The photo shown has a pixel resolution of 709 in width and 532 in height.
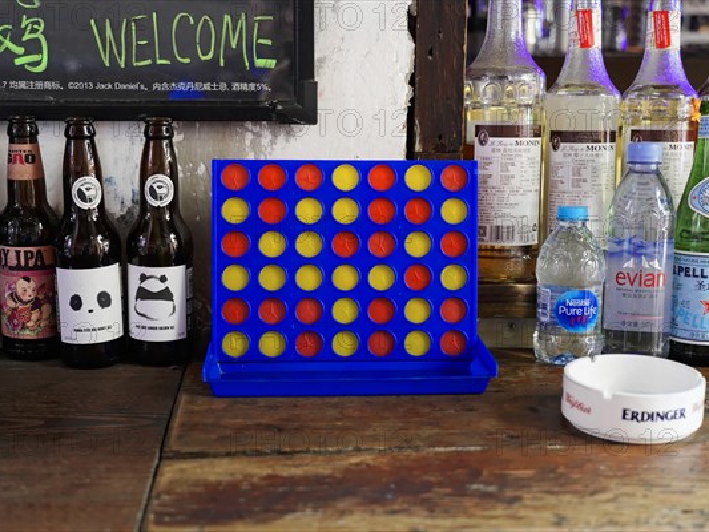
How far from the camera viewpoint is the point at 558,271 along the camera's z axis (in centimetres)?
126

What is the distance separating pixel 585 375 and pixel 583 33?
0.52 meters

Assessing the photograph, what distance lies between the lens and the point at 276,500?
80 centimetres

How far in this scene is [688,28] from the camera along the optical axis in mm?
3230

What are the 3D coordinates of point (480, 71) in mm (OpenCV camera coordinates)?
(187, -288, 1322)

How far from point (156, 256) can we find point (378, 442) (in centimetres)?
43

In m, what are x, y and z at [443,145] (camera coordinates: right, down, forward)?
(0.13, -0.17, 1.29)

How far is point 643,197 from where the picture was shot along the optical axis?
123 centimetres

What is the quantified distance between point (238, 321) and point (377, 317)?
178 millimetres

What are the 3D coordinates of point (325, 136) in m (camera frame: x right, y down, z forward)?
(-0.04, -0.19, 1.30)

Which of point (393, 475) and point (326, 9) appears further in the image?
point (326, 9)

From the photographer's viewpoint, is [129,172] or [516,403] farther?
[129,172]

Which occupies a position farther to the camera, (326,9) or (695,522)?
(326,9)

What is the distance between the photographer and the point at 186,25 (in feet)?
4.09

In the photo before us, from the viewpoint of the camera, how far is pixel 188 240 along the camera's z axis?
4.04 ft

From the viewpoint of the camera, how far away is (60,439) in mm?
950

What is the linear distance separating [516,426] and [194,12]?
0.71 metres

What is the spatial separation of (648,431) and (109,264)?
71 cm

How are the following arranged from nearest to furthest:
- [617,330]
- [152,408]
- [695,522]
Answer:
[695,522], [152,408], [617,330]

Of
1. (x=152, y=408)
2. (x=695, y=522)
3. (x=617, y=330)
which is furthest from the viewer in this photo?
(x=617, y=330)

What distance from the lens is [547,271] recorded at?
1257 mm

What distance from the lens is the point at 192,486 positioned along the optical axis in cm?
83

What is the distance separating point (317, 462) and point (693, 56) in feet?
9.08
